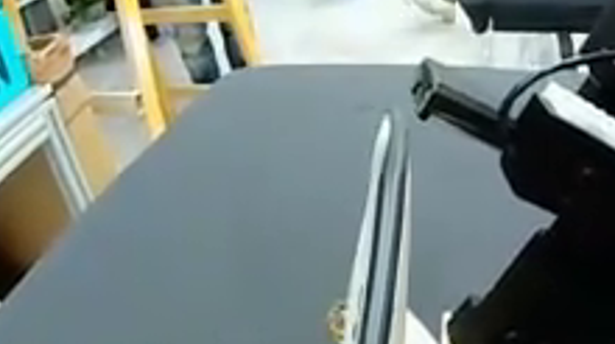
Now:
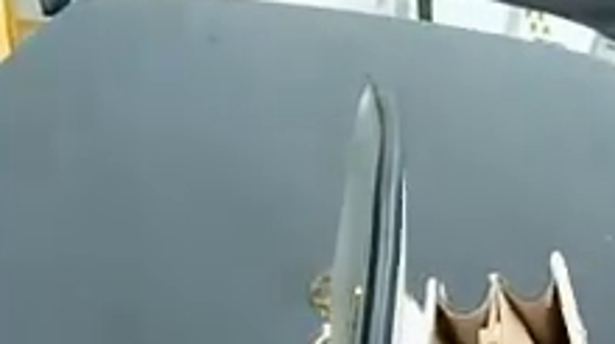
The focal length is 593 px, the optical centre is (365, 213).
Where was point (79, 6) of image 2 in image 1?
[222, 82]
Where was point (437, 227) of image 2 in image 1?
hidden
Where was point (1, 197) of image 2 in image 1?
[164, 269]
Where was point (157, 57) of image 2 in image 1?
[308, 128]
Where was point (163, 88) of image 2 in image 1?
[315, 158]
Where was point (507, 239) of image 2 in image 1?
out of view
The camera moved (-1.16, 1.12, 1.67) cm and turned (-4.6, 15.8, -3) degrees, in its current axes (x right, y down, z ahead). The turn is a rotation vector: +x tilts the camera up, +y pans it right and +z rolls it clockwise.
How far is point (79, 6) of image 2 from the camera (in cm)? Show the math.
Match in image 1: (222, 82)
Lens distortion: too large to triangulate
Depth by eye ≈ 65.7 cm
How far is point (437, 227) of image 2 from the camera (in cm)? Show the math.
Match in image 1: hidden, so can't triangulate
Depth by eye ≈ 42.0 cm
